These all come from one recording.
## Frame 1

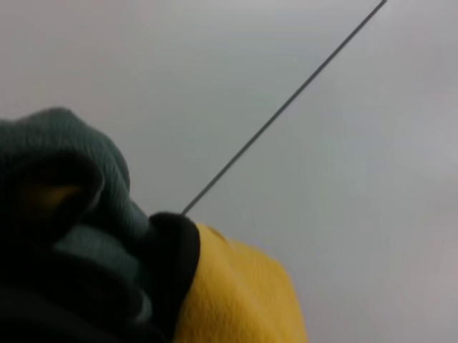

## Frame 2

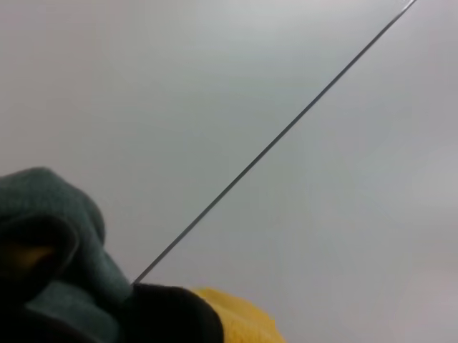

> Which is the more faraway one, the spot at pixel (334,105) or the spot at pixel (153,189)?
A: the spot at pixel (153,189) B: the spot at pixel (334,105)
B: the spot at pixel (334,105)
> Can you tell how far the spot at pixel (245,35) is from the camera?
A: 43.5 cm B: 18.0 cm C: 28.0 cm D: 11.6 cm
A: 43.5 cm
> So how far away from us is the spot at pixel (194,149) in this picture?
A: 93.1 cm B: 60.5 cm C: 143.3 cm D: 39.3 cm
D: 39.3 cm
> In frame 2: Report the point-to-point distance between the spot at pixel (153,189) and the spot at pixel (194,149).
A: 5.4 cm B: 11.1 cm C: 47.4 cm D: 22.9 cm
A: 5.4 cm
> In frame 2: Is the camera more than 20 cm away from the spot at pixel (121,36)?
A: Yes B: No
A: Yes
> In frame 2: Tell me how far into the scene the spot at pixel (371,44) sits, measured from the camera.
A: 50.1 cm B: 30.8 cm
A: 50.1 cm
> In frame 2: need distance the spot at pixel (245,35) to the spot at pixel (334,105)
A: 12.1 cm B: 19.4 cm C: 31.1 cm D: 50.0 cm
A: 12.1 cm
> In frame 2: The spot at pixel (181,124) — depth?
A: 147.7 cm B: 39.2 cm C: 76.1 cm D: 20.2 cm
B: 39.2 cm
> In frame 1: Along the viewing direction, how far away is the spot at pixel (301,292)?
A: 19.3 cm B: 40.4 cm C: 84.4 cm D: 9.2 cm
B: 40.4 cm
